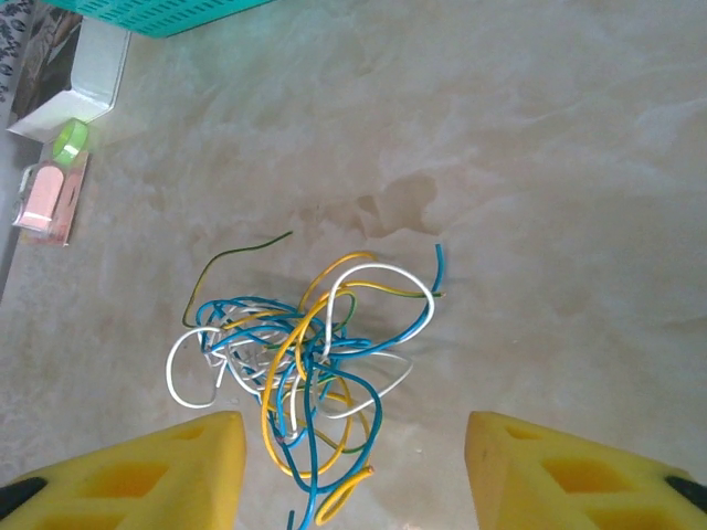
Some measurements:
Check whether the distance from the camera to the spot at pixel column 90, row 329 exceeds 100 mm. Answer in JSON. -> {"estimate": true}
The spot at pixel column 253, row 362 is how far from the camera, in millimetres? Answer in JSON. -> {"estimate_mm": 198}
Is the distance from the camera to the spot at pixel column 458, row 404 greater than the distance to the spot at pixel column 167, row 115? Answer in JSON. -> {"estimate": false}
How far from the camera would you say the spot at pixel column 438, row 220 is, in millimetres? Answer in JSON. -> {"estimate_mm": 173}
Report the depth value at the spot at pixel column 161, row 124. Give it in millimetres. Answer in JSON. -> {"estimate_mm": 334}
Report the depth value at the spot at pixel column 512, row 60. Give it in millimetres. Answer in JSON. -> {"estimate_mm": 166}
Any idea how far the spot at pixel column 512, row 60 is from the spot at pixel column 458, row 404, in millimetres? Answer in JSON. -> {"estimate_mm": 132}
